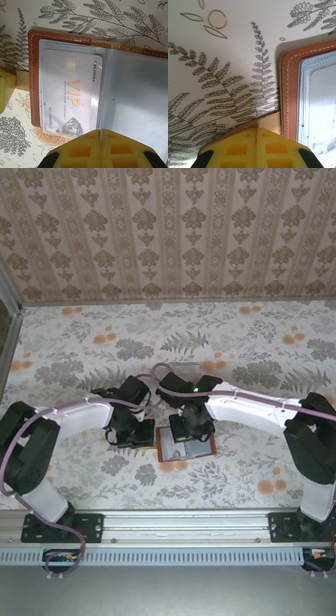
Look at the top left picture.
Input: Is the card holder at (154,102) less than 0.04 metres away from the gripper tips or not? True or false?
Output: false
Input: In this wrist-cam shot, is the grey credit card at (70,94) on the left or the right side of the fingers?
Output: For the grey credit card at (70,94), it's left.
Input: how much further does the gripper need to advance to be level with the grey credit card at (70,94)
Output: 0.045 metres or so.
